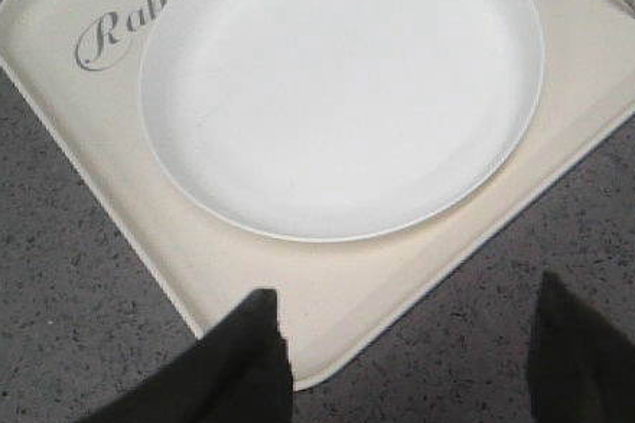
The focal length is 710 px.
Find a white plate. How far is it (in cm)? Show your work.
Pixel: (342, 71)
Edge pixels: (140, 75), (541, 75)
Size in the image = 541 - 140 = 401 px
Real size ≈ 18.4 cm
Distance from the camera = focal length · real size / size in the image = 710 · 18.4 / 401 = 32.6 cm
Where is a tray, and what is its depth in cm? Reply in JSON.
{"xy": [65, 35], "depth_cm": 36.8}
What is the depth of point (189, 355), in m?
0.090
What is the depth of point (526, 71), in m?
0.320
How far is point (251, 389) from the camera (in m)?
0.096
